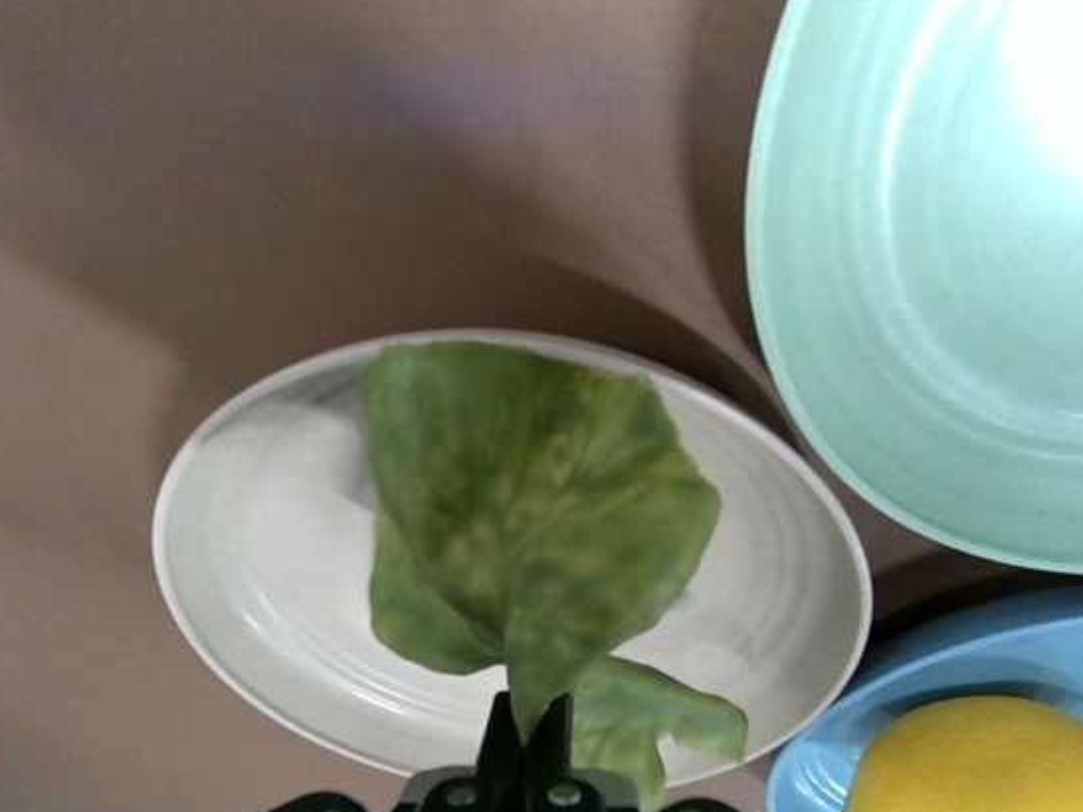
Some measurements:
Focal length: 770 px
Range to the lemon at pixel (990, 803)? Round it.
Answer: Close to 22 centimetres.
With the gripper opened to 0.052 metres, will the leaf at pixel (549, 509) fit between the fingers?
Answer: No
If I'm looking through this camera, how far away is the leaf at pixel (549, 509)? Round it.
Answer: The camera is 16 centimetres from the leaf at pixel (549, 509).
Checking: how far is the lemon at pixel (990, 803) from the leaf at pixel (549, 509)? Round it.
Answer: It's about 17 centimetres.
